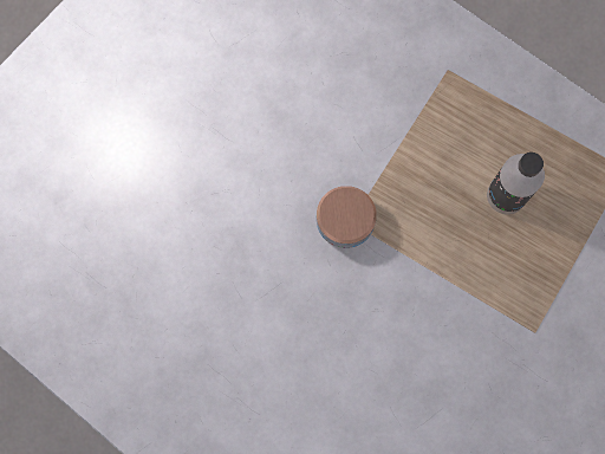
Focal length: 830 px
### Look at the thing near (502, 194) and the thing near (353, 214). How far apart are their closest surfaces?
roughly 16.7 centimetres

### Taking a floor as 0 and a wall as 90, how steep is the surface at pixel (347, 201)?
roughly 0°

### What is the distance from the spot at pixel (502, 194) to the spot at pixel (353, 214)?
roughly 20.7 centimetres

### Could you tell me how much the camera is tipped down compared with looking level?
roughly 75°

